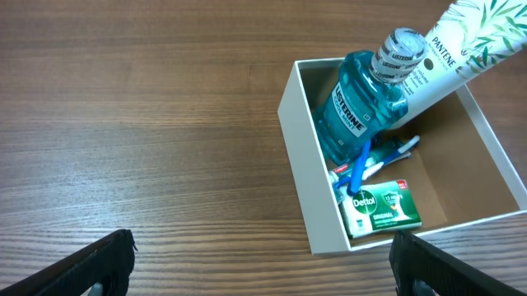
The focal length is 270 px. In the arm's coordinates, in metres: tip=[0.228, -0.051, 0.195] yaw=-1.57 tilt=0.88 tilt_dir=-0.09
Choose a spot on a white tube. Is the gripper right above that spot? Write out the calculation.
White tube: at (461, 45)
Going straight down, the gripper lands at: (240, 258)
Offset right in the picture ≈ 0.176 m
Offset up in the picture ≈ 0.166 m
Picture right, in the arm's axes = (cos(yaw), sin(yaw)) = (cos(-1.57), sin(-1.57)) = (0.001, -1.000)
Picture up, in the arm's axes = (-sin(yaw), cos(yaw)) = (1.000, 0.001)
Move = offset right × picture right + offset up × picture up = 0.176 × (0.001, -1.000) + 0.166 × (1.000, 0.001) = (0.166, -0.176) m
Target = tip + move = (0.228, -0.051) + (0.166, -0.176) = (0.394, -0.227) m
Length of the move = √(0.166² + (-0.176)²) = 0.242 m
Lined up (within 0.02 m)? 0.242 ≥ 0.02, so no
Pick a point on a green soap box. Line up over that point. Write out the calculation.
Green soap box: at (380, 209)
Going straight down, the gripper lands at: (240, 258)
Offset right in the picture ≈ 0.152 m
Offset up in the picture ≈ 0.051 m
Picture right, in the arm's axes = (cos(yaw), sin(yaw)) = (cos(-1.57), sin(-1.57)) = (0.001, -1.000)
Picture up, in the arm's axes = (-sin(yaw), cos(yaw)) = (1.000, 0.001)
Move = offset right × picture right + offset up × picture up = 0.152 × (0.001, -1.000) + 0.051 × (1.000, 0.001) = (0.051, -0.152) m
Target = tip + move = (0.228, -0.051) + (0.051, -0.152) = (0.279, -0.203) m
Length of the move = √(0.051² + (-0.152)²) = 0.160 m
Lined up before moving (within 0.02 m)? 0.160 ≥ 0.02, so no
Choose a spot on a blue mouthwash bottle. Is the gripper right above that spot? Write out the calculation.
Blue mouthwash bottle: at (355, 111)
Going straight down, the gripper lands at: (240, 258)
Offset right in the picture ≈ 0.099 m
Offset up in the picture ≈ 0.128 m
Picture right, in the arm's axes = (cos(yaw), sin(yaw)) = (cos(-1.57), sin(-1.57)) = (0.001, -1.000)
Picture up, in the arm's axes = (-sin(yaw), cos(yaw)) = (1.000, 0.001)
Move = offset right × picture right + offset up × picture up = 0.099 × (0.001, -1.000) + 0.128 × (1.000, 0.001) = (0.128, -0.099) m
Target = tip + move = (0.228, -0.051) + (0.128, -0.099) = (0.356, -0.150) m
Length of the move = √(0.128² + (-0.099)²) = 0.162 m
Lined up (within 0.02 m)? 0.162 ≥ 0.02, so no
